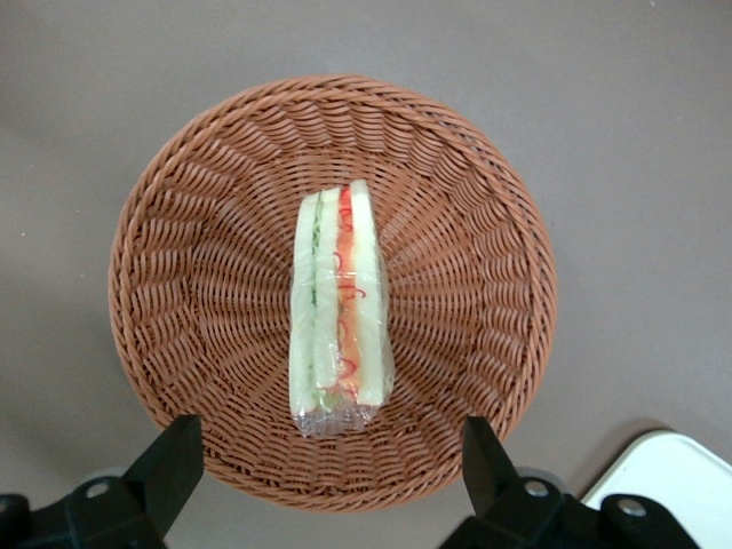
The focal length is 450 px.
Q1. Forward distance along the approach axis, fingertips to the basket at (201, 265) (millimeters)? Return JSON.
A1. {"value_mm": 174}

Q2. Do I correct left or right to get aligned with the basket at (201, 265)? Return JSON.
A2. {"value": "left"}

